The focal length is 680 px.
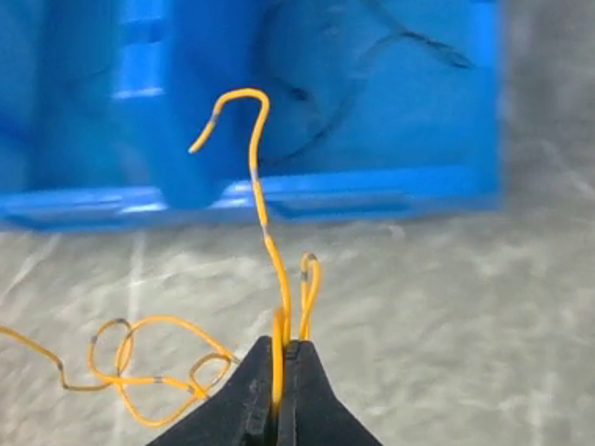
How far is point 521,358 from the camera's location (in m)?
0.338

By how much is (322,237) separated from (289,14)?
0.138 metres

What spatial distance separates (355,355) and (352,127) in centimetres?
12.7

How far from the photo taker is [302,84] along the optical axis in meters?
0.403

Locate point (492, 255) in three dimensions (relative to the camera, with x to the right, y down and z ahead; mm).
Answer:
(102, 17, 355)

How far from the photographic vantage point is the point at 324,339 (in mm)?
368

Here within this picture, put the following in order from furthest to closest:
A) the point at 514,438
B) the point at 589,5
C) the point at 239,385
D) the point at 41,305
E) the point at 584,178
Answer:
the point at 41,305, the point at 589,5, the point at 584,178, the point at 514,438, the point at 239,385

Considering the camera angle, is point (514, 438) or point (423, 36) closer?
point (514, 438)

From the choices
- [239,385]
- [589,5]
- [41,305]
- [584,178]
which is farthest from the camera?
[41,305]

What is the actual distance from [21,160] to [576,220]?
13.12 inches

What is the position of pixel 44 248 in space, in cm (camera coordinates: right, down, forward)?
(-15.8, 1.7, 42.9)

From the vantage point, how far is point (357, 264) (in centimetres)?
37.3

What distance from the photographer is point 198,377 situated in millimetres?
381

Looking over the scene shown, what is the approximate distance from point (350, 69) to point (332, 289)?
12.7 cm

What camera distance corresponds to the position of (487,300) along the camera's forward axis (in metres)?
0.350

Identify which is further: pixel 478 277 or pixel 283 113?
pixel 283 113

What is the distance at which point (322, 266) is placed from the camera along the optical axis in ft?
1.239

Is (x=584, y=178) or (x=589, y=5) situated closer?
(x=584, y=178)

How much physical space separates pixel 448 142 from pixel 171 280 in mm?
176

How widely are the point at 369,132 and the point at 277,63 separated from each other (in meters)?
0.073

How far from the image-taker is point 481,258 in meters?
0.356

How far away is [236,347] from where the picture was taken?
0.380 meters

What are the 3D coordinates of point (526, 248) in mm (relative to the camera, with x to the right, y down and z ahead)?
(119, 14, 351)
